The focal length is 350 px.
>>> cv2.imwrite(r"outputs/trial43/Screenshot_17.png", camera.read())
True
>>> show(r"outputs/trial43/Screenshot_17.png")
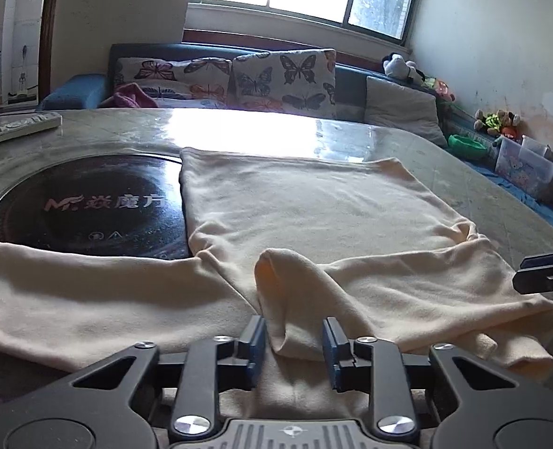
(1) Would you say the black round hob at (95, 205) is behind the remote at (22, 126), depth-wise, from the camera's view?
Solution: No
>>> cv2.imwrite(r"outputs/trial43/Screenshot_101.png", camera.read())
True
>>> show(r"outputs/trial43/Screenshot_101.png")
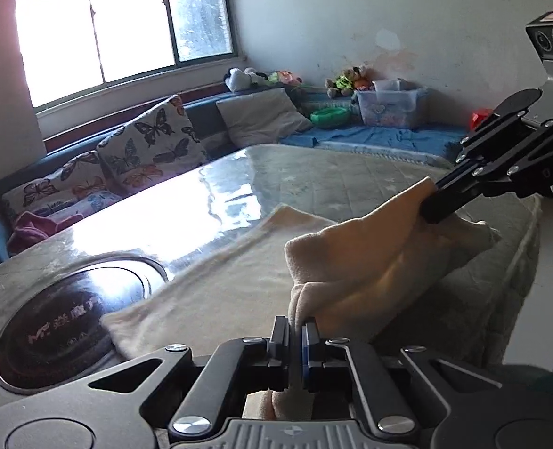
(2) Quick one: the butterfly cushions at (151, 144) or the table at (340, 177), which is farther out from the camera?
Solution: butterfly cushions
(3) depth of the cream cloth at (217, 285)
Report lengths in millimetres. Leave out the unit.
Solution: 362
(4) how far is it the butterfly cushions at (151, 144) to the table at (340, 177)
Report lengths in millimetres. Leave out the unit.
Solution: 1640
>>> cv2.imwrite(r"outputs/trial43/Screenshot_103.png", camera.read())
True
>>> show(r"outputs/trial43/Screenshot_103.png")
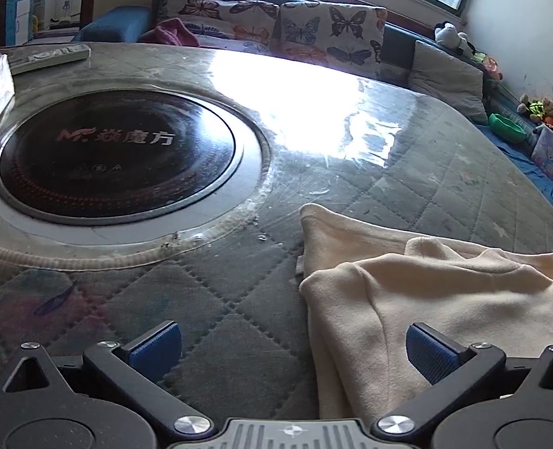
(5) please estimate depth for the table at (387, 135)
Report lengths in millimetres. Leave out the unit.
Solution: 421
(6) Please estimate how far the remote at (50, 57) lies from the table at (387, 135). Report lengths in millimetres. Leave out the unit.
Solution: 484
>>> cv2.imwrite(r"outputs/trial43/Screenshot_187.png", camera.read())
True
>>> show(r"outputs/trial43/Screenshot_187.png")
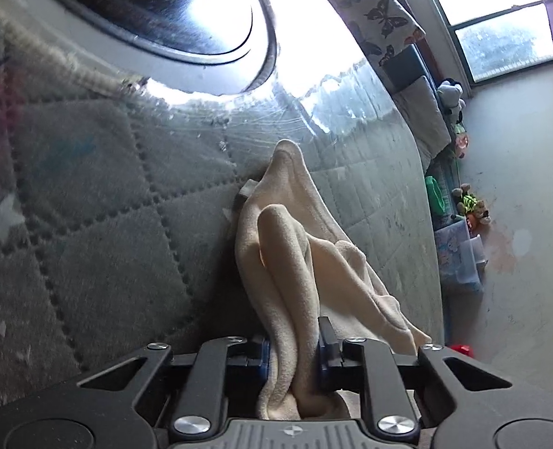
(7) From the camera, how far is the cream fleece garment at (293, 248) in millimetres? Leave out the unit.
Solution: 138
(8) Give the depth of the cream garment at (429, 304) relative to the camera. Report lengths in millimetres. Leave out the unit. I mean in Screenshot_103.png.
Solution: 189
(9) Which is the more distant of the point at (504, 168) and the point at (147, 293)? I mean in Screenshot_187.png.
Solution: point at (504, 168)
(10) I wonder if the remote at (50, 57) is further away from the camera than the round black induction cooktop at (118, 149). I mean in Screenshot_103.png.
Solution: Yes
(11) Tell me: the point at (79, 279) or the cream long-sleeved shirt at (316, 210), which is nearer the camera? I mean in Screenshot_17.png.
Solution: point at (79, 279)
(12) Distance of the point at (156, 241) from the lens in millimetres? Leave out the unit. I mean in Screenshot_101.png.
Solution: 492
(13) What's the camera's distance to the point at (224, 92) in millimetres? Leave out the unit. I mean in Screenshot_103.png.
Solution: 403
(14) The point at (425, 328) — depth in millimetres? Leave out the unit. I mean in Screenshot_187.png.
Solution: 424
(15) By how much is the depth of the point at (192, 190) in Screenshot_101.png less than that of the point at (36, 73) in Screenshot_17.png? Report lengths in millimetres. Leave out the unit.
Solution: 2352
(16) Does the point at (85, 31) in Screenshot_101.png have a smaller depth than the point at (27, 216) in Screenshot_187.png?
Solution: No
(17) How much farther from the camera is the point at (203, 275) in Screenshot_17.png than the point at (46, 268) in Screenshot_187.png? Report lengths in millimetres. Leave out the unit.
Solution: 101
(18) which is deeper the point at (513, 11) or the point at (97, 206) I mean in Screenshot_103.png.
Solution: point at (513, 11)
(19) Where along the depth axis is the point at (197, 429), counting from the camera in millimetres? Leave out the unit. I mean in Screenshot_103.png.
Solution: 60
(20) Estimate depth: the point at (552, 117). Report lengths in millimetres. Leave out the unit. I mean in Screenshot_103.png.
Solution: 1644
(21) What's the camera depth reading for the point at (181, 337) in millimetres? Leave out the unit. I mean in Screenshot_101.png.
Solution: 294
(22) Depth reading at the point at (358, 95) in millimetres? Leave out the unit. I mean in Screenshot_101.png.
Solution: 2170
